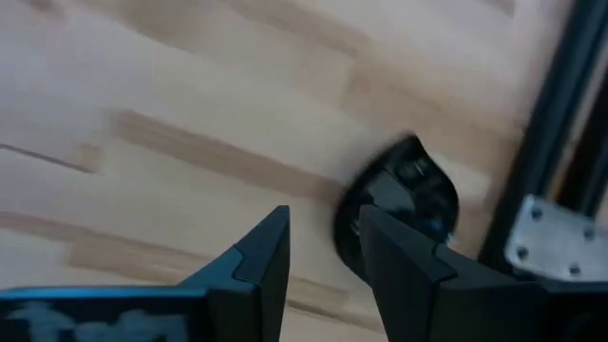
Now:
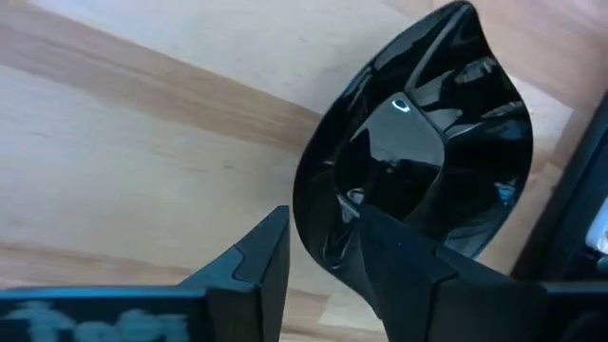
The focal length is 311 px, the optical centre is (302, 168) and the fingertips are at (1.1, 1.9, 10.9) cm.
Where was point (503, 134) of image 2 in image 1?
[440, 203]
